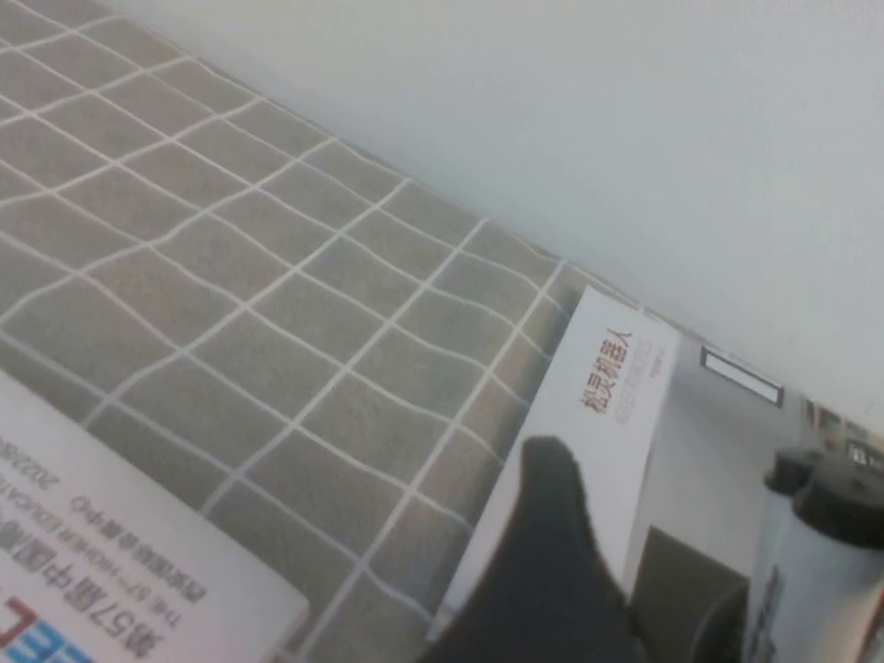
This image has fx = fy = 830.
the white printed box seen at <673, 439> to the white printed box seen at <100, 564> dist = 24.8 cm
